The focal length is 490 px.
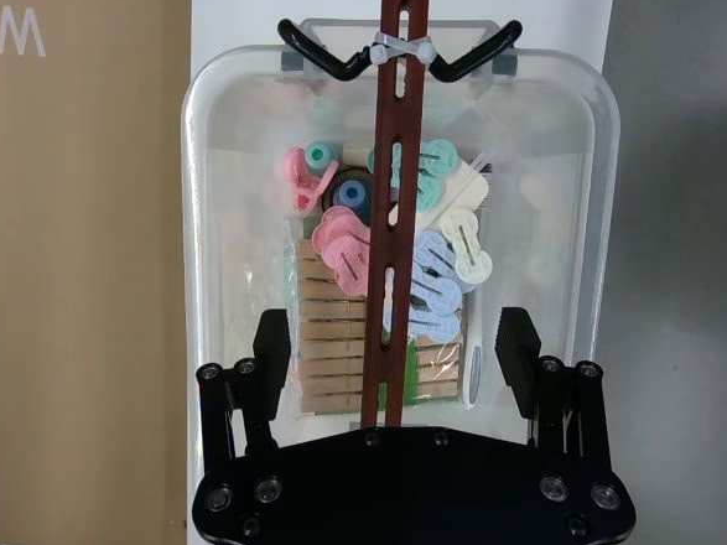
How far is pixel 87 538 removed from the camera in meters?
0.48

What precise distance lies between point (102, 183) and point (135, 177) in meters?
0.03

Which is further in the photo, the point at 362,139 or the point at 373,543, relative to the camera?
the point at 362,139

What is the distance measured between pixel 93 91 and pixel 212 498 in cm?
40.7

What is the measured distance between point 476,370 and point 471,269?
0.320 feet

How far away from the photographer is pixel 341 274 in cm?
34.7

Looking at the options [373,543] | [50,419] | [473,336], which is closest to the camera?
[373,543]

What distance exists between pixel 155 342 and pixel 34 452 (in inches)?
6.88

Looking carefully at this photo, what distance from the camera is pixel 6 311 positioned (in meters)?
0.45

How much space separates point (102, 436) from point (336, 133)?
36.5 cm

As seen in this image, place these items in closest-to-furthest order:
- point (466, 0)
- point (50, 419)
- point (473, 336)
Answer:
point (466, 0) → point (473, 336) → point (50, 419)

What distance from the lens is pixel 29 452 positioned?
18.53 inches

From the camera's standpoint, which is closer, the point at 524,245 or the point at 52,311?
the point at 524,245

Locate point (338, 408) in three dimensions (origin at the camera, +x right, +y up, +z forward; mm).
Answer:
(-19, -107, 383)

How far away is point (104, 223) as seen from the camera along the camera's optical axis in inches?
16.79

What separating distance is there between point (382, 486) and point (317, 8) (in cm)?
33.9

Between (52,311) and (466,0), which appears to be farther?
(52,311)

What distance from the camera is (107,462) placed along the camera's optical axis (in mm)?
468

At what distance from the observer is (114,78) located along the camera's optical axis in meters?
0.40

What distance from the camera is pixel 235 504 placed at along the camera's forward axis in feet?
0.34

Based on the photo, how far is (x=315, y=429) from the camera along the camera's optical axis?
38.9 centimetres

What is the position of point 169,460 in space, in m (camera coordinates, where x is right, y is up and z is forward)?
(-0.187, -0.181, 0.464)

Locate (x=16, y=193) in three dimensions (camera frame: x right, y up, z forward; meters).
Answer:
(-0.307, 0.070, 0.424)
